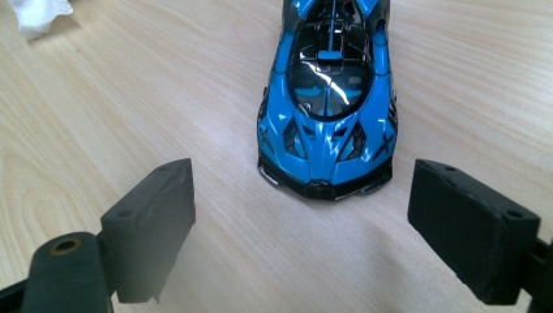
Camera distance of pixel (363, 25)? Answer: 15.6 centimetres
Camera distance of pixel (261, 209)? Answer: 14.2 centimetres
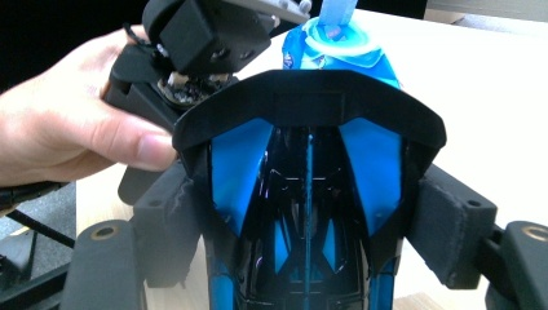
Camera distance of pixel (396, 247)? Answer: 7.8 centimetres
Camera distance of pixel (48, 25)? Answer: 56.2 centimetres
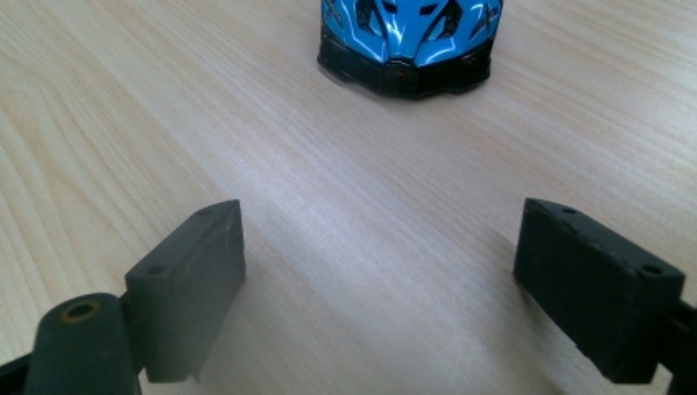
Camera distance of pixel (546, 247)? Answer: 7.7 centimetres
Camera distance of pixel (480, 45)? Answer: 12.5 centimetres
